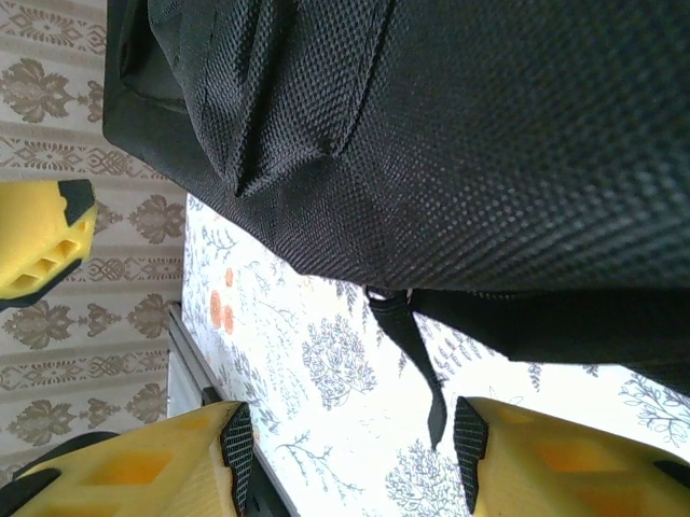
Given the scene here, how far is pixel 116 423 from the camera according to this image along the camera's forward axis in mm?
615

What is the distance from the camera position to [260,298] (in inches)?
12.64

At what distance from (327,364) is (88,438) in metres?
0.212

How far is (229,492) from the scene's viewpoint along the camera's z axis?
78mm

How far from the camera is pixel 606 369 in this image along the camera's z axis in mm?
114

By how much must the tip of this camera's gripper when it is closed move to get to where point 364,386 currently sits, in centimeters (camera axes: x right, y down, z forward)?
(0.7, 2.8, 11.6)

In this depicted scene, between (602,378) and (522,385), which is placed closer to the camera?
(602,378)

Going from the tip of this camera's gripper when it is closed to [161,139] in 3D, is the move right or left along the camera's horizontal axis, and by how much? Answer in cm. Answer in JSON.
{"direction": "left", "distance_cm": 7.8}

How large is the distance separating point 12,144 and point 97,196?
0.099m

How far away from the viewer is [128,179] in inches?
21.44

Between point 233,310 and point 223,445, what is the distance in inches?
12.26

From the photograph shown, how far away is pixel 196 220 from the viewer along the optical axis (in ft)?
1.559

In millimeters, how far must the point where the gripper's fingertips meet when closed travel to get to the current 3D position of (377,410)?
115

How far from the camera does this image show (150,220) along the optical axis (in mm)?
571

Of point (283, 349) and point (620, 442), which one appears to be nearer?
point (620, 442)

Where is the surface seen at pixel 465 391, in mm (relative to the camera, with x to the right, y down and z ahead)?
(44, 50, 156)

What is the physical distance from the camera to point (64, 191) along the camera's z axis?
188 mm

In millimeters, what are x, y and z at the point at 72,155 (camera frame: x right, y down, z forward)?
(-334, -125, 505)

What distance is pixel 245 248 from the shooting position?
1.138 feet

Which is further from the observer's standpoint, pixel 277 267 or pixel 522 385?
pixel 277 267

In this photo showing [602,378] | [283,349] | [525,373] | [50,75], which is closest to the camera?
[602,378]

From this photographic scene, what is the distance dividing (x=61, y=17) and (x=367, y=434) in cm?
55.2

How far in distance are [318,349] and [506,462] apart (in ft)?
0.616

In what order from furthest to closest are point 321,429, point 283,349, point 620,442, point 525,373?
point 283,349
point 321,429
point 525,373
point 620,442

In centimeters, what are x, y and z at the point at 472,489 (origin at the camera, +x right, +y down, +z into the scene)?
(2.5, 4.6, 8.3)

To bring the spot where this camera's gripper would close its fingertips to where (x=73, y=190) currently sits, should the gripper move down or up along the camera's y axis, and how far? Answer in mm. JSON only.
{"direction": "up", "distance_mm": 66}

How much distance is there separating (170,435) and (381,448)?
14.7 centimetres
